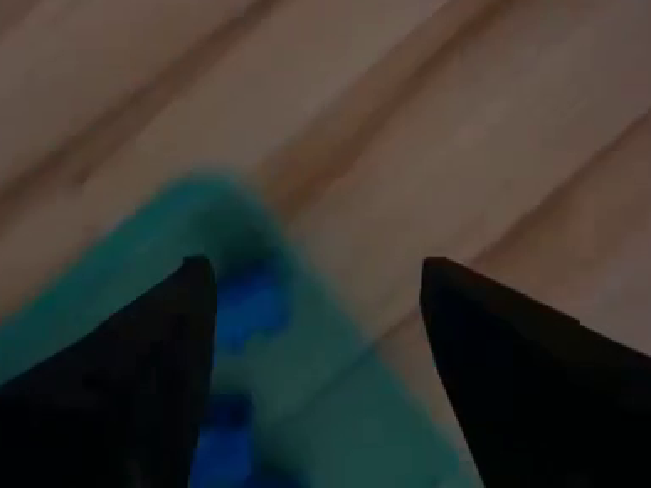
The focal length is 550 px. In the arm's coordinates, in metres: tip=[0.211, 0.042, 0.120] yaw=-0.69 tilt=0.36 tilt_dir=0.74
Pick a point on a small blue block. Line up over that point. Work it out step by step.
Small blue block: at (254, 302)
Spot straight below the gripper: (284, 237)
Offset right in the image ≈ -0.013 m
Offset up in the image ≈ -0.025 m
Image right, in the arm's axes = (cos(yaw), sin(yaw)) = (cos(-0.69), sin(-0.69)) = (0.771, -0.637)
Image up, in the arm's axes = (-sin(yaw), cos(yaw)) = (0.637, 0.771)
Move = offset right · image right + offset up · image up = -0.013 · (0.771, -0.637) + (-0.025) · (0.637, 0.771) = (-0.026, -0.011) m
Goal = tip + move = (0.211, 0.042) + (-0.026, -0.011) = (0.185, 0.031) m
Length of the move = √((-0.026)² + (-0.011)²) = 0.028 m
Lined up before moving (within 0.02 m)? 0.028 ≥ 0.02, so no
